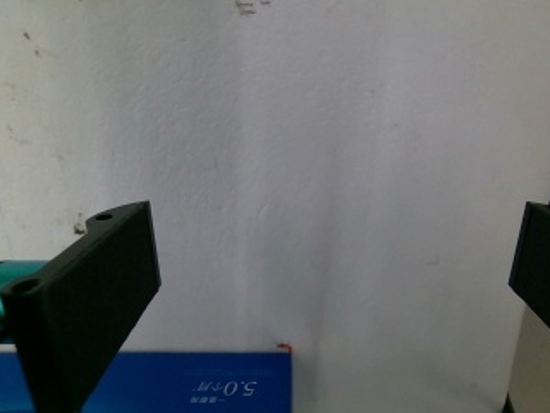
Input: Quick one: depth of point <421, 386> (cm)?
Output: approx. 23.5 cm
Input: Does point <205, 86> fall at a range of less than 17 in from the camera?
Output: yes
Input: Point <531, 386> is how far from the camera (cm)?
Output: approx. 23.9 cm
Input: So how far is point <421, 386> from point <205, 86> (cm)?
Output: approx. 22.3 cm
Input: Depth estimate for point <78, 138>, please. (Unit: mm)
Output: approx. 195 mm
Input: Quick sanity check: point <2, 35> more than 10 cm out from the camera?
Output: yes
